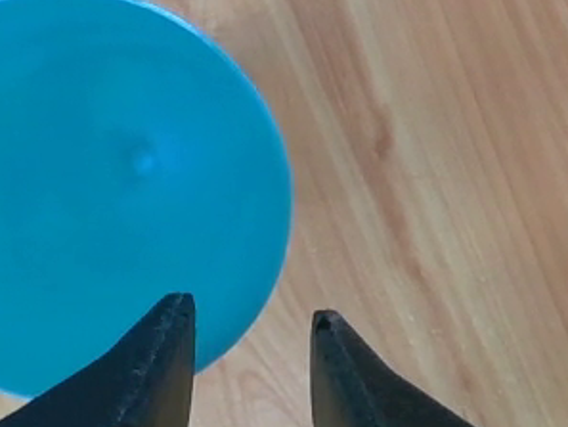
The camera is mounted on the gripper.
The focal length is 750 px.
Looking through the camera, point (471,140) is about 31 cm away.
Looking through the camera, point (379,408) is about 9 cm away.
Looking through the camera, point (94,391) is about 10 cm away.
